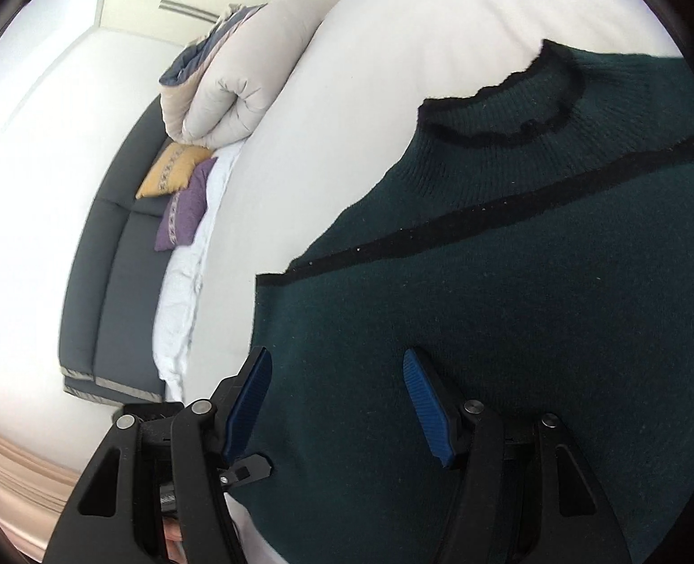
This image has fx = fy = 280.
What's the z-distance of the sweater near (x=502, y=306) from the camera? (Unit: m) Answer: Roughly 0.092m from the viewpoint.
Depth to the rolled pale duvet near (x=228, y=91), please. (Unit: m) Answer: 0.680m or so.
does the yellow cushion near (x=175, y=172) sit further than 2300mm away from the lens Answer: nope
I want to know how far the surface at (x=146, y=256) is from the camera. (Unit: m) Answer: Looks like 1.156m.
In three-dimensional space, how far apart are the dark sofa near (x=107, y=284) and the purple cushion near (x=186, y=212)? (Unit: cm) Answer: Approximately 68.7cm.
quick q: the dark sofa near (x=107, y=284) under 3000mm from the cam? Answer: yep
